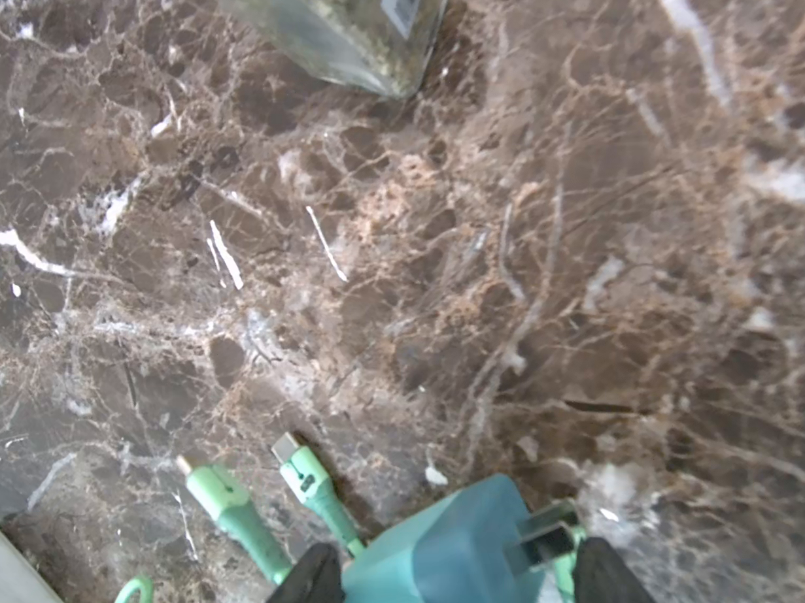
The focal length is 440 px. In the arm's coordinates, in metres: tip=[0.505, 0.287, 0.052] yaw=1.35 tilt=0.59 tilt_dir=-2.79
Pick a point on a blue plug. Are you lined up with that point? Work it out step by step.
Blue plug: at (445, 596)
Going straight down, the gripper lands at: (454, 564)
Gap right in the image ~ 0.000 m
Gap up in the image ~ -0.002 m
Image right, in the arm's axes = (cos(yaw), sin(yaw)) = (cos(1.35), sin(1.35)) = (0.219, 0.976)
Image up, in the arm's axes = (-sin(yaw), cos(yaw)) = (-0.976, 0.219)
Move = gap right * image right + gap up * image up = 0.000 * (0.219, 0.976) + (-0.002) * (-0.976, 0.219) = (0.002, 0.000) m
New position = tip + move = (0.505, 0.287) + (0.002, 0.000) = (0.507, 0.287) m
Distance to move = sqrt(0.002**2 + 0.000**2) = 0.002 m
Lined up (within 0.02 m)? 0.002 < 0.02, so yes
